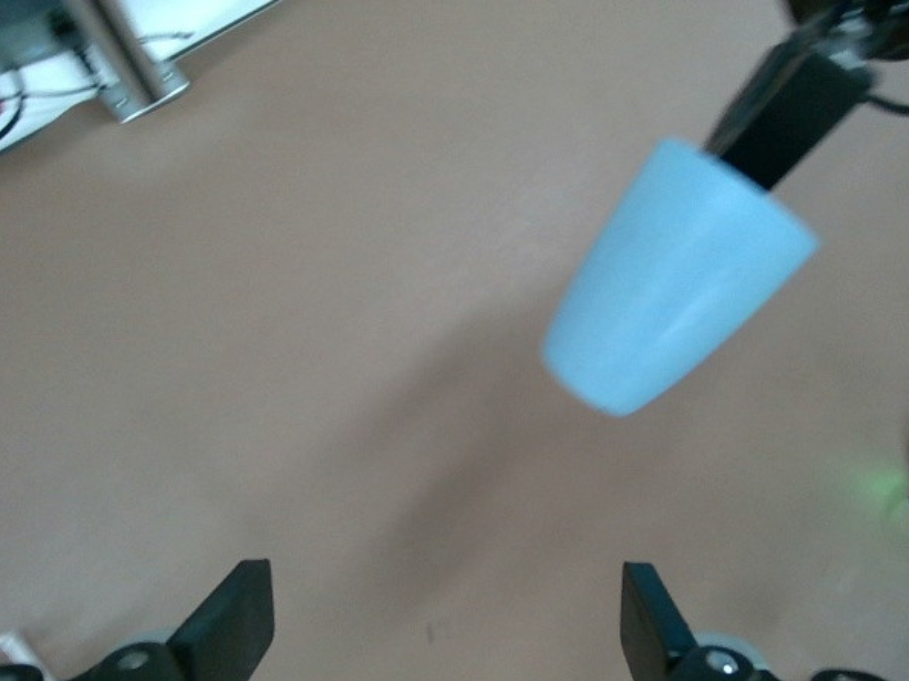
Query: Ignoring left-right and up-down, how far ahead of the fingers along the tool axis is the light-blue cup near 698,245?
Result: Roughly 13.7 cm ahead of the tips.
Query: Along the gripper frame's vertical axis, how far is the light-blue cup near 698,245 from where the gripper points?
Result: You'd move 11.4 cm up.
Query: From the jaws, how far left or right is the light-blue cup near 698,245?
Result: 11.6 cm right or so.
